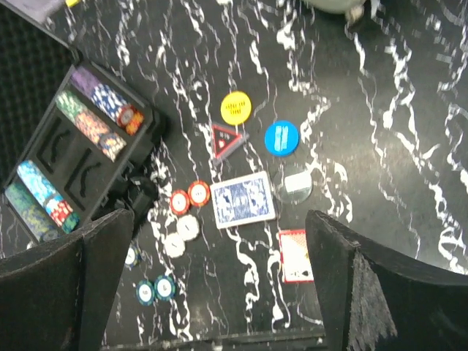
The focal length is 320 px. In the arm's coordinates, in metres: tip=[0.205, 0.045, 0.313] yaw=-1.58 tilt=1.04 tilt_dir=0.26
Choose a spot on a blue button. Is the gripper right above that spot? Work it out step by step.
Blue button: pixel (283, 134)
Where the gripper would land: (320, 212)
Gap right in the image ≈ -0.047 m
Gap up in the image ≈ 0.112 m
Image right, in the arm's axes = (cos(yaw), sin(yaw)) = (cos(-1.58), sin(-1.58)) = (-0.009, -1.000)
Image up, in the arm's axes = (-sin(yaw), cos(yaw)) = (1.000, -0.009)
Move = gap right × image right + gap up × image up = -0.047 × (-0.009, -1.000) + 0.112 × (1.000, -0.009) = (0.112, 0.046) m
Goal = tip + move = (0.205, 0.045) + (0.112, 0.046) = (0.317, 0.091) m
Length of the move = √(0.112² + 0.046²) = 0.121 m
Lined up (within 0.02 m)? 0.121 ≥ 0.02, so no
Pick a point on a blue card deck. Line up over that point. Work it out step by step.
Blue card deck: pixel (242, 197)
Where the gripper would land: (320, 212)
Gap right in the image ≈ -0.106 m
Gap up in the image ≈ 0.023 m
Image right, in the arm's axes = (cos(yaw), sin(yaw)) = (cos(-1.58), sin(-1.58)) = (-0.009, -1.000)
Image up, in the arm's axes = (-sin(yaw), cos(yaw)) = (1.000, -0.009)
Move = gap right × image right + gap up × image up = -0.106 × (-0.009, -1.000) + 0.023 × (1.000, -0.009) = (0.024, 0.106) m
Goal = tip + move = (0.205, 0.045) + (0.024, 0.106) = (0.229, 0.151) m
Length of the move = √(0.024² + 0.106²) = 0.109 m
Lined up before moving (within 0.02 m)? 0.109 ≥ 0.02, so no
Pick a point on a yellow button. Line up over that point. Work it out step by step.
Yellow button: pixel (235, 109)
Where the gripper would land: (320, 212)
Gap right in the image ≈ -0.120 m
Gap up in the image ≈ 0.160 m
Image right, in the arm's axes = (cos(yaw), sin(yaw)) = (cos(-1.58), sin(-1.58)) = (-0.009, -1.000)
Image up, in the arm's axes = (-sin(yaw), cos(yaw)) = (1.000, -0.009)
Move = gap right × image right + gap up × image up = -0.120 × (-0.009, -1.000) + 0.160 × (1.000, -0.009) = (0.161, 0.119) m
Goal = tip + move = (0.205, 0.045) + (0.161, 0.119) = (0.366, 0.164) m
Length of the move = √(0.161² + 0.119²) = 0.200 m
Lined up before moving (within 0.02 m)? 0.200 ≥ 0.02, so no
